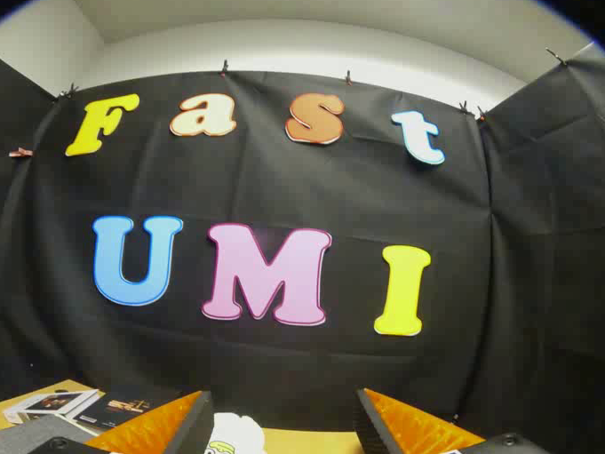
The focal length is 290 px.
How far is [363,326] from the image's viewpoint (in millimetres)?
794

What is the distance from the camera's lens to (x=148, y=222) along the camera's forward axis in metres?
0.808

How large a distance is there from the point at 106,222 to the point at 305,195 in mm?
646

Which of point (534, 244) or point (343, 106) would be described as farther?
point (343, 106)

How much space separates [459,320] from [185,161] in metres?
1.081

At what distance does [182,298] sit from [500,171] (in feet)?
4.128

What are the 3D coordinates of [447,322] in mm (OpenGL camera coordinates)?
(483, -339, -824)

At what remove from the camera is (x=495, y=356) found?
0.732 m

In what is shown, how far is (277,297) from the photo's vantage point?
796 mm

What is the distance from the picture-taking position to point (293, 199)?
867 millimetres

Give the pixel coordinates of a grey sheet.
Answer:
(11, 446)

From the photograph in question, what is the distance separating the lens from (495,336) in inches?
30.38

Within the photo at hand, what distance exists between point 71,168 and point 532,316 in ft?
5.558

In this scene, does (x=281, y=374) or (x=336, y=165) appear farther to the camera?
(x=336, y=165)

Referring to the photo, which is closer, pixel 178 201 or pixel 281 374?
pixel 281 374

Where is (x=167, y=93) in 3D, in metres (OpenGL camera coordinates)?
(-0.499, 0.620, -0.933)

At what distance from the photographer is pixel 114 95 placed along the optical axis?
0.920 meters

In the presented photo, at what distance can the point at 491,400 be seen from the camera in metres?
0.650

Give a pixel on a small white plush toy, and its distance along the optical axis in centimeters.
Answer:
[233, 446], 36.9 centimeters
